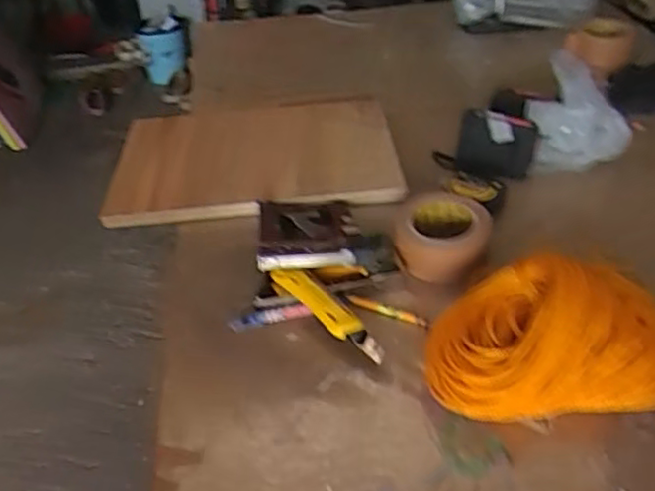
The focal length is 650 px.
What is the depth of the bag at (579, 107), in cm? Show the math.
Endpoints: (565, 50), (565, 172)
True span ≈ 16.8 cm
Span in pixels = 172 - 50 = 122 px
Depth = focal length * true span / span in pixels = 650 * 16.8 / 122 = 89.5 cm
